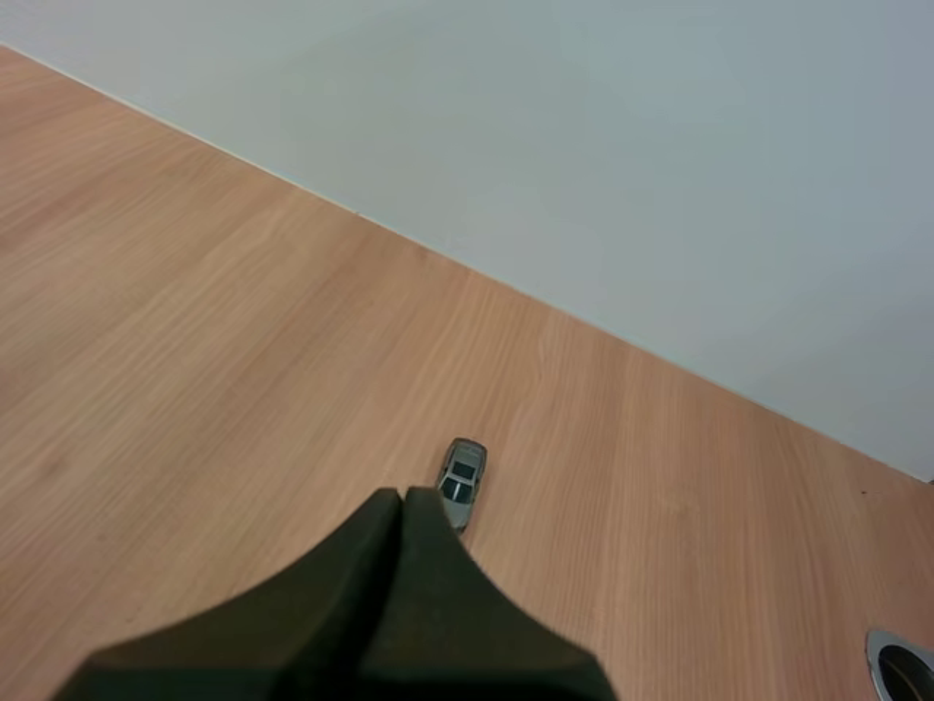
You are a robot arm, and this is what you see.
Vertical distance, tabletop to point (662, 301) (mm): 56
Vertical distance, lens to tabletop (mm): 311
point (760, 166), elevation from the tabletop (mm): 192
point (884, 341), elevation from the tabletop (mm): 112
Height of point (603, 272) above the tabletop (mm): 57
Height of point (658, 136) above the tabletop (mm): 179
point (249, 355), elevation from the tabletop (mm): 0
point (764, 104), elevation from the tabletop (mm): 228
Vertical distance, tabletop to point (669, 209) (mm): 133
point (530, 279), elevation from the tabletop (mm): 17
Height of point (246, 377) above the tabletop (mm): 0
